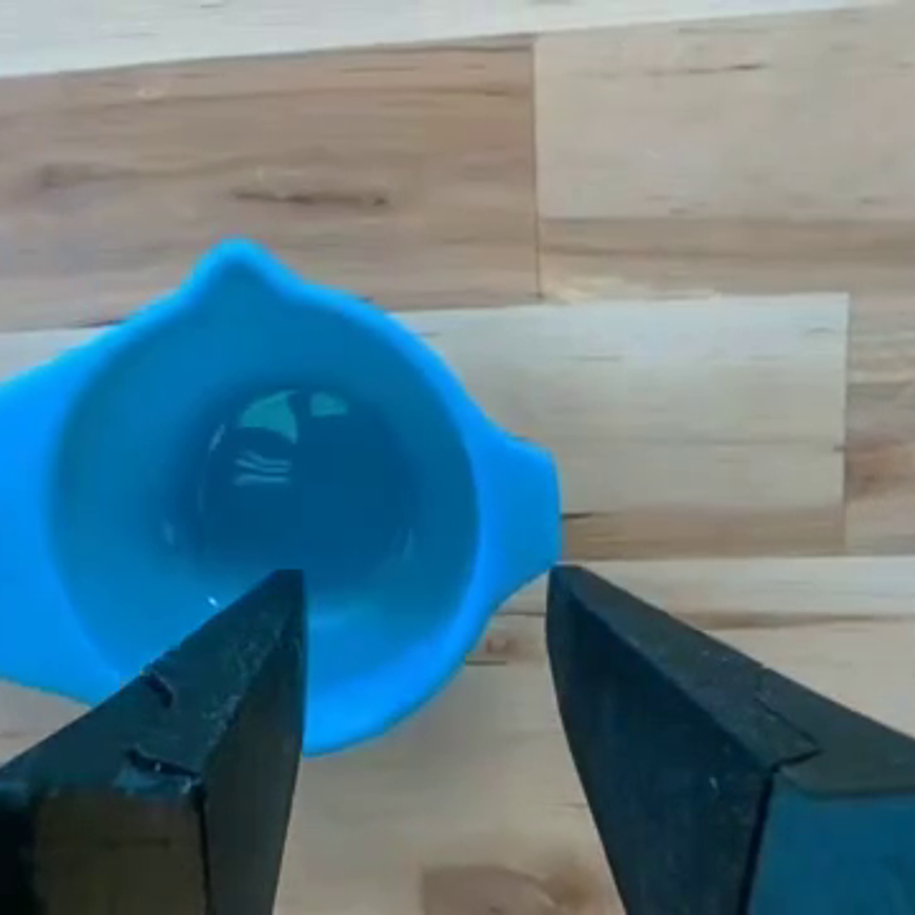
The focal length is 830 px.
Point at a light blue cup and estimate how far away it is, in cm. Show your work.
Position in the image: (13, 535)
Opposite edges: (85, 701), (175, 294)
Apparent span = √((175 - 85)² + (701 - 294)²) = 417 px
Physical span ≈ 5.9 cm
Depth = focal length · physical span / apparent span = 830 · 5.9 / 417 = 11.7 cm
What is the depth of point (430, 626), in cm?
12.1
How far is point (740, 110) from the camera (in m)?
0.130
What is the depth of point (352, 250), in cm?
14.0
